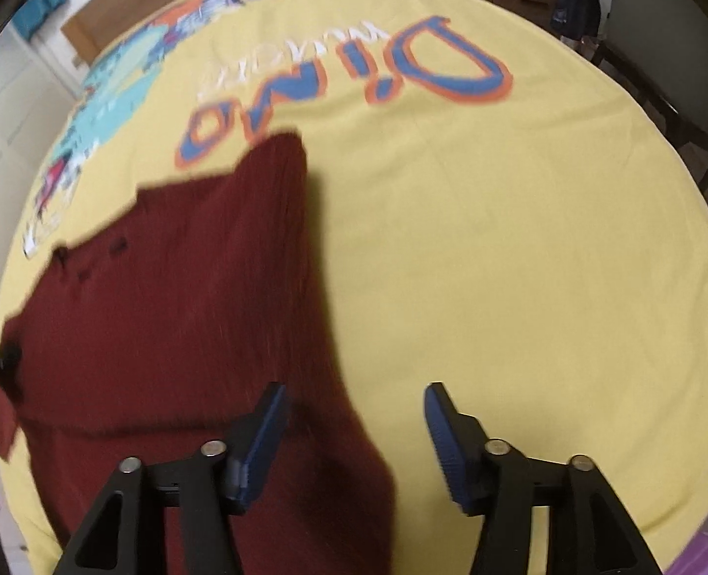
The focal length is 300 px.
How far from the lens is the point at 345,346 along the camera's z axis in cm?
17.3

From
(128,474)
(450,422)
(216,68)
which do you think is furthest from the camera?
(216,68)

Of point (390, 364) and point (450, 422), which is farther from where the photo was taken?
point (390, 364)

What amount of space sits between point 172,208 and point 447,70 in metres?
0.297

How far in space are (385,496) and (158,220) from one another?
0.274 metres

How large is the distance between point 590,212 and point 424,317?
0.507 feet

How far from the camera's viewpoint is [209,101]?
11.90 inches

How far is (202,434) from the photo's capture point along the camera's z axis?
161 mm

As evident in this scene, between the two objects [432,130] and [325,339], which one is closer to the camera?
[325,339]

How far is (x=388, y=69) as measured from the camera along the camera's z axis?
0.834 feet

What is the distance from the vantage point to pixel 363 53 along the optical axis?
28.0cm

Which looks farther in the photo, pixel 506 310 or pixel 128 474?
pixel 506 310

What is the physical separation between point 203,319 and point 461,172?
0.666 ft

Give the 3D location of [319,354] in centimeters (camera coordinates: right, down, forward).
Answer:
(-1.9, 3.8, 16.7)

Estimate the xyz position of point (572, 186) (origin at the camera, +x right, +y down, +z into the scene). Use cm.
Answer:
(16.5, -8.0, 17.8)

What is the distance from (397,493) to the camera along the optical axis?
138mm

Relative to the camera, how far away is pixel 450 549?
119 millimetres

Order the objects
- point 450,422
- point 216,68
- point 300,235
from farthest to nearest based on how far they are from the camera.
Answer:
point 216,68
point 300,235
point 450,422

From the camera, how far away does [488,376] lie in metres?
0.151

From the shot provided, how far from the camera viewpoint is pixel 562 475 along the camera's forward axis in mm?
61

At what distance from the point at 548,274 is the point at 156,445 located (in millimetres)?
292

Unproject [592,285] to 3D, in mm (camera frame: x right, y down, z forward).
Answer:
(156, -4, 153)

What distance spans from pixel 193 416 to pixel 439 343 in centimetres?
16.2
